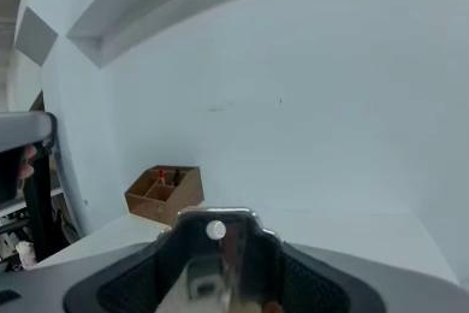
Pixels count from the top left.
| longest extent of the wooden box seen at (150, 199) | 248 millimetres. |
